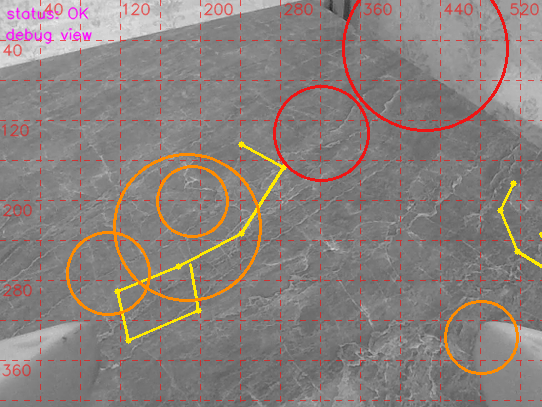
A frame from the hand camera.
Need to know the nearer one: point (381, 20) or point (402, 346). Should be point (402, 346).
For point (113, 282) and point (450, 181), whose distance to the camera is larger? Point (450, 181), by depth.
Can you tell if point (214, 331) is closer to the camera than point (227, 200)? yes
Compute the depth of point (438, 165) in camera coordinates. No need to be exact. I'd estimate 24 cm.
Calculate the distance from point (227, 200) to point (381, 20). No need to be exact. Somewhere around 32 cm.
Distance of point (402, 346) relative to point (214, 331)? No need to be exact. Estimated: 9 cm.
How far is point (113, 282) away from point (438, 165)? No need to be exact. I'd say 21 cm.
